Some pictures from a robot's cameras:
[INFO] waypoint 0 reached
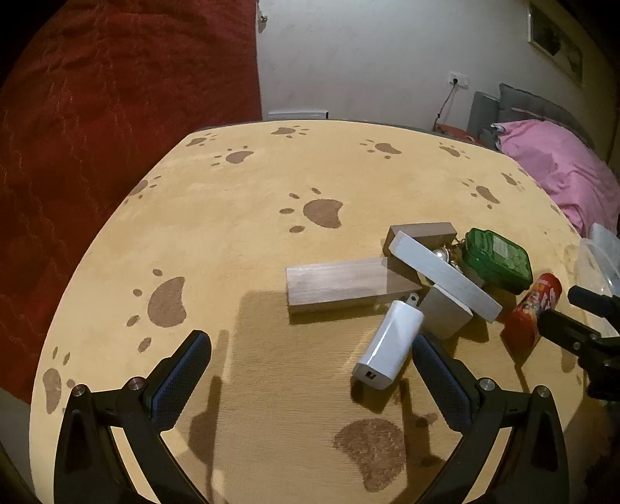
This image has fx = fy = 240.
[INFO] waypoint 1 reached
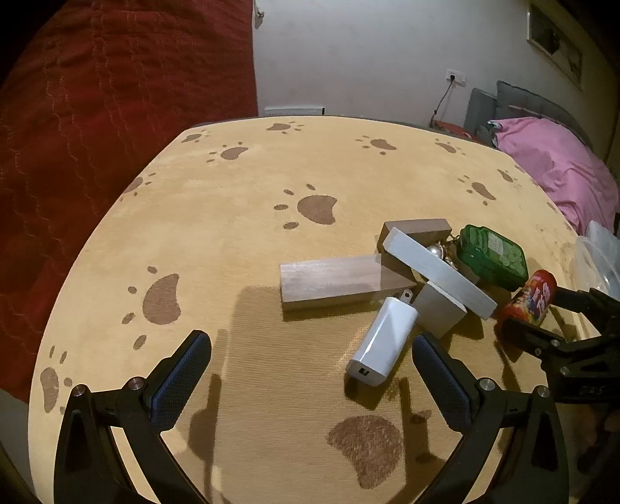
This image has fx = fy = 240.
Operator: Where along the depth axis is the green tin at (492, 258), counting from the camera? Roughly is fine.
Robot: 136 mm.
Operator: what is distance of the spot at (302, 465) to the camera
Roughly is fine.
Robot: 93 mm.
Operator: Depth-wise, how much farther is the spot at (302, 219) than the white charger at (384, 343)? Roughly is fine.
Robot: 99 mm.
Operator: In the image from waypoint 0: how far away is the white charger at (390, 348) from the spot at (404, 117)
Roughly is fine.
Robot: 1774 mm.
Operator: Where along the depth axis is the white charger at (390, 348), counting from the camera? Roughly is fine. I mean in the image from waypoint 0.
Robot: 109 mm.
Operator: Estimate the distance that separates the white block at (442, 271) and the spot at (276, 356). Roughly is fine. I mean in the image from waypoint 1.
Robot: 112 mm.
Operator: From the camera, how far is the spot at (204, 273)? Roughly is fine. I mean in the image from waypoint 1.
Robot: 170 mm.
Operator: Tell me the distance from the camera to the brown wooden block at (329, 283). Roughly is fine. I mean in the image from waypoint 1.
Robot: 151 mm.
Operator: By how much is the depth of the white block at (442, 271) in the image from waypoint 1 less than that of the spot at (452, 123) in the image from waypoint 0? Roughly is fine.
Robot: 1212 mm.
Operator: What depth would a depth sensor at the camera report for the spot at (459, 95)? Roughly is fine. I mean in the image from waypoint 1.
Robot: 1171 mm.
